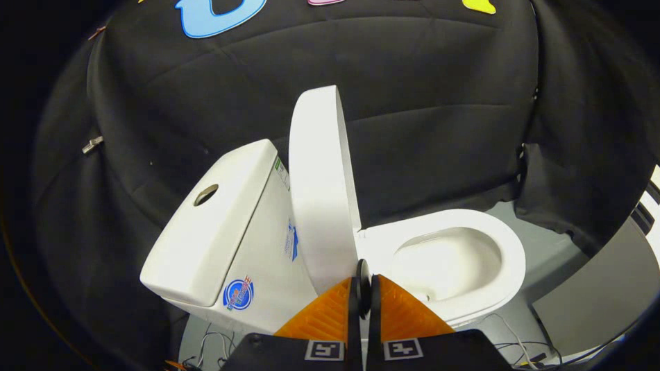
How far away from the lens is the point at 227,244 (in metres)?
0.235

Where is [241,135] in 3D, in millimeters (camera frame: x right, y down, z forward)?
(-287, -180, 673)

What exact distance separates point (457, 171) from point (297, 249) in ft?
2.477

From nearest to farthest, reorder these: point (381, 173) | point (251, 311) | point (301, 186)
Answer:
point (301, 186) < point (251, 311) < point (381, 173)

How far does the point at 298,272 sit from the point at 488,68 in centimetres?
91.6

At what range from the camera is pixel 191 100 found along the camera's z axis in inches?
22.60

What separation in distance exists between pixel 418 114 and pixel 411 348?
2.476 ft

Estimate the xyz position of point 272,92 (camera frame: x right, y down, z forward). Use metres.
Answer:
(-0.178, -0.310, 0.603)

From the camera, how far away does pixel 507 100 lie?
63.5 centimetres

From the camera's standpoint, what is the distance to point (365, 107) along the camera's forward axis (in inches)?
25.89

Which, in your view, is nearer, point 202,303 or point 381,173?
point 202,303

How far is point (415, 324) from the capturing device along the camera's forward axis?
0.077 metres

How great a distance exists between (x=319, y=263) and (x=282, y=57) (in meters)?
0.637

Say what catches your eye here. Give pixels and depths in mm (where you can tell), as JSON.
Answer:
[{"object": "grey panel", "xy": [602, 292]}, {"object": "open bowl", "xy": [450, 265], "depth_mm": 515}, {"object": "round flush button", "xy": [206, 194]}, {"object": "tank", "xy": [220, 230], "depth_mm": 234}]

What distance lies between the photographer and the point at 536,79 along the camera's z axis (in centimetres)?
55.5

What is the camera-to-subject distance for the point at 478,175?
861 millimetres

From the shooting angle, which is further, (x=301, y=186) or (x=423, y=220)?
(x=423, y=220)

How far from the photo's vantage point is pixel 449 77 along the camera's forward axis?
0.594 metres
